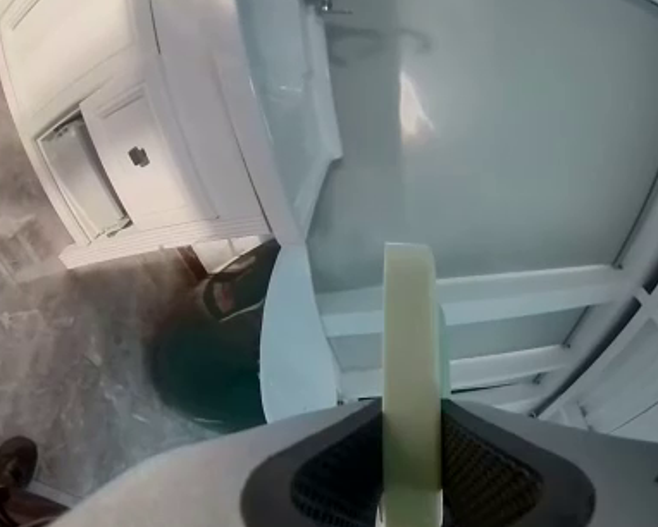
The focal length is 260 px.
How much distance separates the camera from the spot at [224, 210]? 49 centimeters
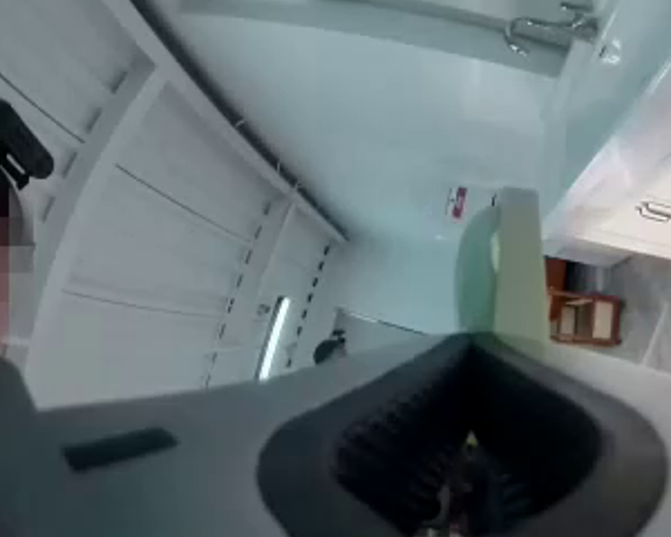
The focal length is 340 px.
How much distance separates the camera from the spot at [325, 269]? 460 centimeters
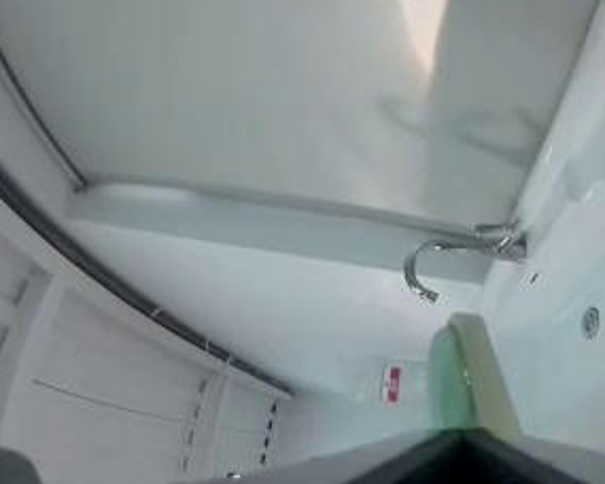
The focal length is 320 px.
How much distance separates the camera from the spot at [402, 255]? 91 centimeters
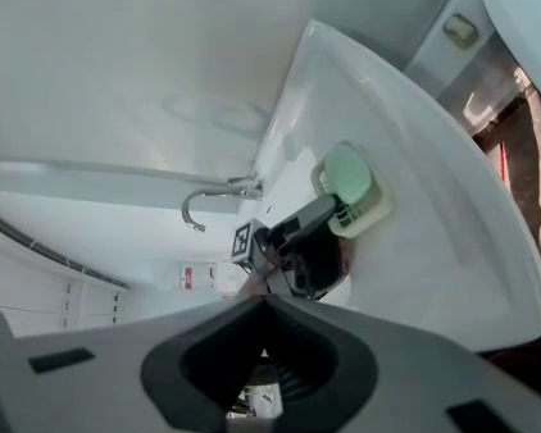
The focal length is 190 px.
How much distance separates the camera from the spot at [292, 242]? 24 centimeters
